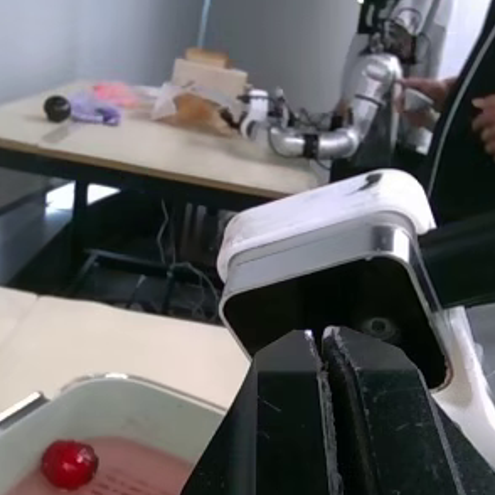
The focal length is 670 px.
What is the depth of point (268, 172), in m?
1.354
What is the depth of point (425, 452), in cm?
6.5
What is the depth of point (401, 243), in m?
0.137
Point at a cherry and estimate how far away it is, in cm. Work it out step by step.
Pixel: (71, 462)
Edges: (42, 457), (95, 472)
Apparent span = sqrt((95 - 42)^2 + (472 - 457)^2) = 55 px
Actual span ≈ 3.4 cm
Depth = focal length * actual span / apparent span = 670 * 3.4 / 55 = 41.4 cm
